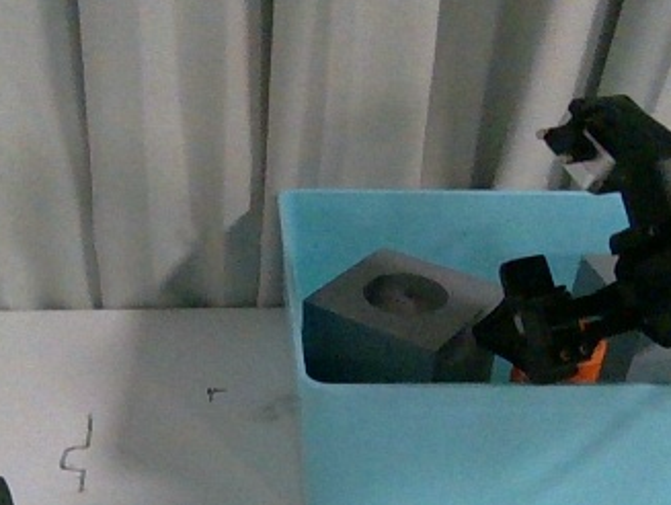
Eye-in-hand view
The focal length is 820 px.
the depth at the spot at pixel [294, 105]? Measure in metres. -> Approx. 0.554 metres.
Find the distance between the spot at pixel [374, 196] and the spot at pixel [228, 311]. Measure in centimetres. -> Approx. 14.5 centimetres.
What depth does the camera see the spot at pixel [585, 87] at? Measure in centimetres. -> Approx. 60.0 centimetres.
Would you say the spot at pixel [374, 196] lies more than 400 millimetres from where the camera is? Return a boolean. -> True
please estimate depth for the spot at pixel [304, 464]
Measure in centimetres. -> Approx. 41.8 centimetres.
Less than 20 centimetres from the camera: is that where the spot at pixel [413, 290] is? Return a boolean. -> False
